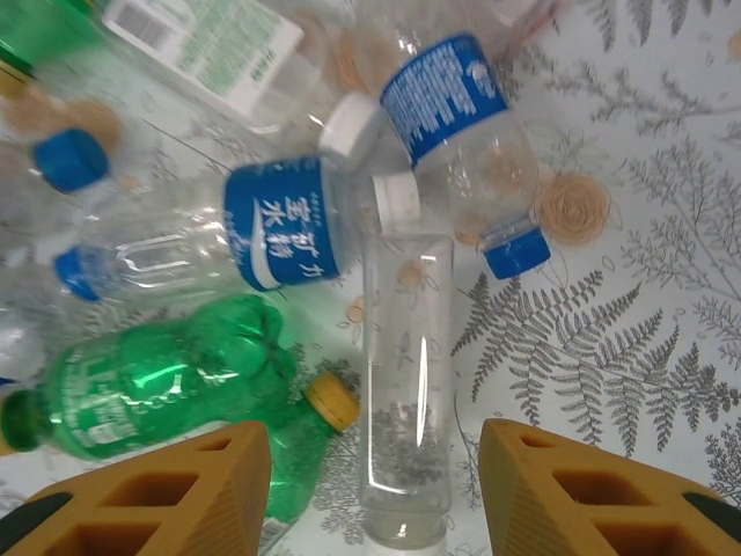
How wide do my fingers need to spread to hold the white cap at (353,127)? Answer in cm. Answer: 2.8
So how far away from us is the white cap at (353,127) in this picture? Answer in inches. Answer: 8.7
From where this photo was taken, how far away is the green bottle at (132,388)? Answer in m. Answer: 0.208
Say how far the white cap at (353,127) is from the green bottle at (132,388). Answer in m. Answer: 0.160
